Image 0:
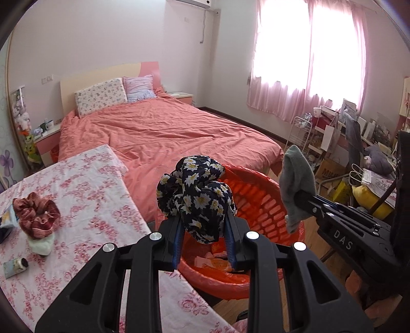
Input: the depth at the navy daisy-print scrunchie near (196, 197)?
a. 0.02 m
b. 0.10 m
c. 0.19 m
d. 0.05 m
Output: b
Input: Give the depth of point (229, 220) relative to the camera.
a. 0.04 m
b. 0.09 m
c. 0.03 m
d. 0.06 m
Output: b
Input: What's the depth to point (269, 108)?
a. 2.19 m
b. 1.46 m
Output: a
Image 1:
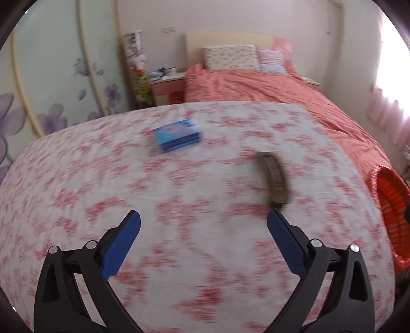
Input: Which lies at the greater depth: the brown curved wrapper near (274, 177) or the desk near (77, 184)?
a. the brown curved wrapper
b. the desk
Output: b
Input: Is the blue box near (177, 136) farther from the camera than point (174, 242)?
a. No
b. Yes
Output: b
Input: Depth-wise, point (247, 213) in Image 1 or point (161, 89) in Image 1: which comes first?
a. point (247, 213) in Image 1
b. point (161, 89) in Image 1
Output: a
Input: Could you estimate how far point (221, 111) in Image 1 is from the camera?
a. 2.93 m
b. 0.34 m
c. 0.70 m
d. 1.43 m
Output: b
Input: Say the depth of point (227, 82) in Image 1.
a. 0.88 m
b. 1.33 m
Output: b
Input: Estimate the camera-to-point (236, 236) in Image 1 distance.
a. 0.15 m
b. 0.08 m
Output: a
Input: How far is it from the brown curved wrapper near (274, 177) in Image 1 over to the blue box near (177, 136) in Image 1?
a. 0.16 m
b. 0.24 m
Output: a
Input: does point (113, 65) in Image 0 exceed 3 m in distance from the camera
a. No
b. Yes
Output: a
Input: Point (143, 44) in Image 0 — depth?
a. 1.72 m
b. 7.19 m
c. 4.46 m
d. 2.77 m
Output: a
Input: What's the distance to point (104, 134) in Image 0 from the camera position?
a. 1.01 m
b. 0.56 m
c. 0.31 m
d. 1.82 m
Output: a
